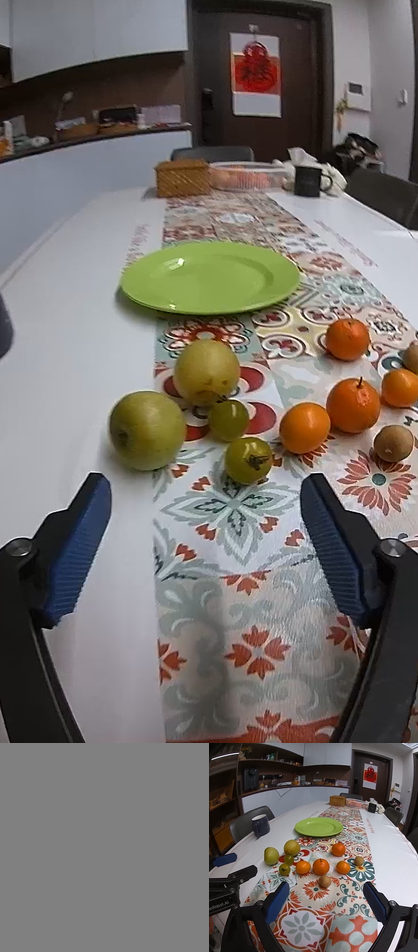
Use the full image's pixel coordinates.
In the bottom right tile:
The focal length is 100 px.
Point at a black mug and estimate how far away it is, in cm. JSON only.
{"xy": [371, 807], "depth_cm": 83.1}
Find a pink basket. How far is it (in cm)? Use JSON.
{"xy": [356, 802], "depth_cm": 89.2}
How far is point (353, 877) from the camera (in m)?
0.235
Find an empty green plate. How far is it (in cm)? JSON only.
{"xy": [318, 826], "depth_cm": 45.5}
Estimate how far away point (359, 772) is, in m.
1.650
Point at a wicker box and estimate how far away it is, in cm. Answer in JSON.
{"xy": [337, 800], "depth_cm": 90.6}
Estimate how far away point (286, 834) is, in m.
0.400
